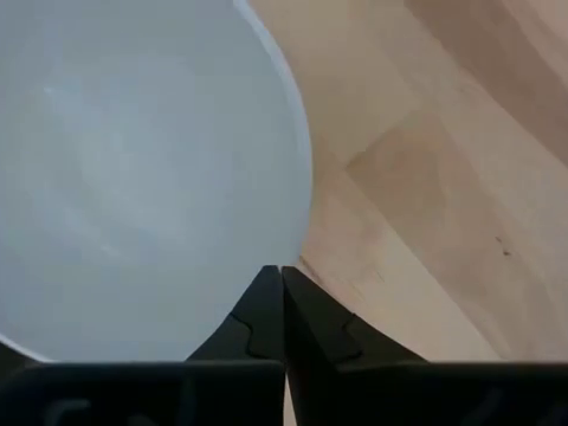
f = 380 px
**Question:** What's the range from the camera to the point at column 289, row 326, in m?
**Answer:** 0.084 m.

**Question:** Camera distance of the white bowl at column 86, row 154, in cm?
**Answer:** 19.3 cm.

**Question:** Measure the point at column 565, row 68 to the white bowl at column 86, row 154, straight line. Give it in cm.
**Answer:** 22.6 cm.

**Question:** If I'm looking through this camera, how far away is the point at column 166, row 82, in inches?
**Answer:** 7.2 in.

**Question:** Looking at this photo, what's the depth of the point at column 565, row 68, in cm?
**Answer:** 17.4 cm.

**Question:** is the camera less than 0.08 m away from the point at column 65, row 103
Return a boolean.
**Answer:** False

